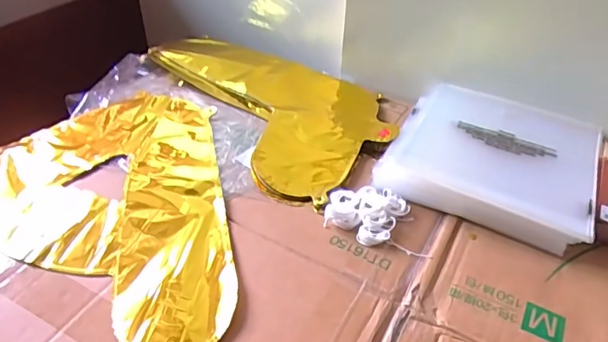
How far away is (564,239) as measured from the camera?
0.486 metres

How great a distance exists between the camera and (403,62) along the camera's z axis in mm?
752

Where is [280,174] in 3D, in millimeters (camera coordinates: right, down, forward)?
(-27, 4, 570)

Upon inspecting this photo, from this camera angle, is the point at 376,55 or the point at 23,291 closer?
the point at 23,291

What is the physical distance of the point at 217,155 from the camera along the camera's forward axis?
0.597 meters

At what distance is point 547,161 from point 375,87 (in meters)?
0.281

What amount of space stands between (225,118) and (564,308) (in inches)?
17.64

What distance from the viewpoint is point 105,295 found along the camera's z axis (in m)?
0.446

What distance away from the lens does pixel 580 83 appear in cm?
71.1

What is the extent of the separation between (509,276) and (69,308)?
406 millimetres

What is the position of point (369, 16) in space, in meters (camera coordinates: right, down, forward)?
(0.096, -0.225, 0.723)

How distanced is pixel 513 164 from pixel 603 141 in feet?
0.470

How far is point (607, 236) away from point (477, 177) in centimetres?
13.9

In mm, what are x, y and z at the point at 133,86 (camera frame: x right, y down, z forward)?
(-252, -125, 730)

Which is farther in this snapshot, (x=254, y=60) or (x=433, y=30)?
(x=254, y=60)

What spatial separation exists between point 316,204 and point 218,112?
0.220 metres

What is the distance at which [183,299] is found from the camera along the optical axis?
440mm

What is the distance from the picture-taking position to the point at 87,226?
1.651 ft

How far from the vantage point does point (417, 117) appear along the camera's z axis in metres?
0.648

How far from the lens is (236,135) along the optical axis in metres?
0.633

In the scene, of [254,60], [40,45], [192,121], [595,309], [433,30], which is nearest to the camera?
[595,309]

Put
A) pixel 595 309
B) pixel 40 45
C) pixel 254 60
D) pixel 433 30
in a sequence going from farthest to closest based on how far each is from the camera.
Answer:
pixel 40 45 → pixel 254 60 → pixel 433 30 → pixel 595 309

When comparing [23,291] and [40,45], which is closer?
[23,291]
